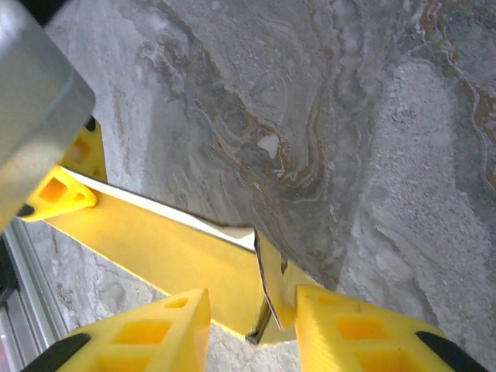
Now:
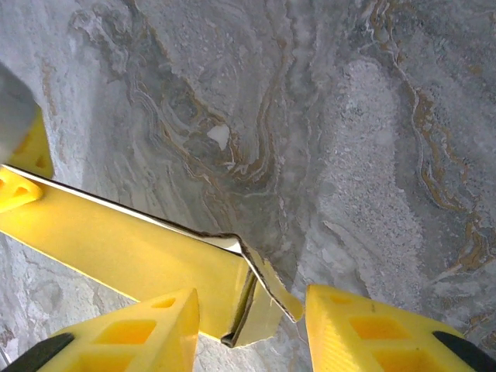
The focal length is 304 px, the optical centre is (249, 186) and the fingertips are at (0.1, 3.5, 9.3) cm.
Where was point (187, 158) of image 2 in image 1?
[238, 167]
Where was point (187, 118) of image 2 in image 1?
[238, 129]
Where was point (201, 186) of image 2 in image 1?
[252, 193]
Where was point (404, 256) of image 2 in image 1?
[470, 264]
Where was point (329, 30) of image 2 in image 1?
[377, 36]
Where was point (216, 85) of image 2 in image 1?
[266, 98]
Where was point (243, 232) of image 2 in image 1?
[294, 238]
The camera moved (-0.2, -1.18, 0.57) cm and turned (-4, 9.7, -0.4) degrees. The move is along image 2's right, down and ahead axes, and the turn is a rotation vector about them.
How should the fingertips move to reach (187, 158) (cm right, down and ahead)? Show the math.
In image 1: (238, 167)
Lens distortion: small
Without the rotation = (238, 167) rotated by (4, -9.7, 0.4) degrees = (186, 145)
Parallax in y = 145 − 158 = -13 px
Pixels from centre = 145 − 186 = -41 px
Depth = (focal length × move down − pixels from centre × move ahead) / parallax = (304 × (-1.18) − (-41) × 0.57) / (-13) = (-358.72 − (-23.37)) / (-13) = -335.35 / (-13) = 25.8 cm
Right of the camera = (x − centre x) × depth / focal length = (187 − 249) × 25.8 / 304 = -5.3 cm
Down from the camera = (y − centre y) × depth / focal length = (158 − 186) × 25.8 / 304 = -2.4 cm
Offset = (right, down, depth) − fingertips = (-5.3, -2.4, 25.8) − (0.1, 3.5, 9.3) = (-5.4, -5.9, 16.5) cm
Between the fingers? no
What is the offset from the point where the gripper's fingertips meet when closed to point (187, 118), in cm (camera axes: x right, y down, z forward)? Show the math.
In image 1: (238, 129)
Lens distortion: small, but the point shifts too little to triangulate reliably
Depth ≈ 26.4 cm
Right of the camera = (x − centre x) × depth / focal length = (187 − 249) × 26.4 / 304 = -5.4 cm
Down from the camera = (y − centre y) × depth / focal length = (118 − 186) × 26.4 / 304 = -5.9 cm
Offset = (right, down, depth) − fingertips = (-5.4, -5.9, 26.4) − (0.1, 3.5, 9.3) = (-5.5, -9.4, 17.1) cm
Between the fingers? no
